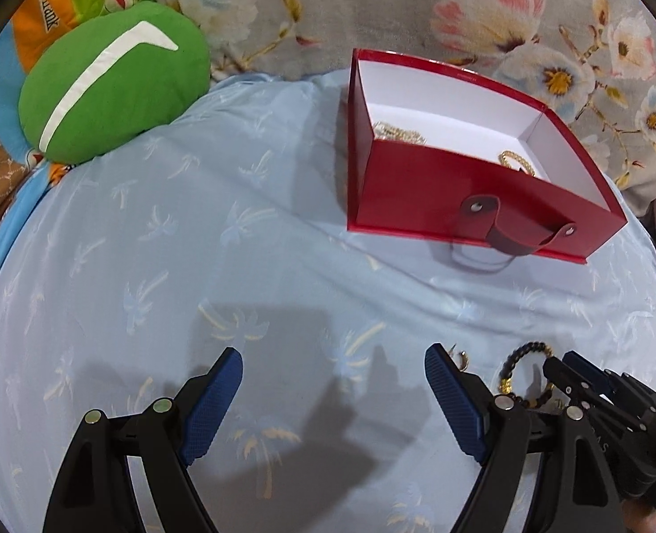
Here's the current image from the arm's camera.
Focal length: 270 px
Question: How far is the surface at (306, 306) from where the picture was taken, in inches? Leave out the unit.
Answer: 7

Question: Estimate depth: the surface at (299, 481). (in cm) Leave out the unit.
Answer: 12

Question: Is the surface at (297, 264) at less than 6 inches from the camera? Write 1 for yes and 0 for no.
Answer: 0

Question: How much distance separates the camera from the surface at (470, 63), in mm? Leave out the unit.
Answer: 325

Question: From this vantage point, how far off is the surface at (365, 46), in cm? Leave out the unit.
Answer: 35

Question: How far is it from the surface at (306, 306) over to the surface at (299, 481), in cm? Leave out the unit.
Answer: 12

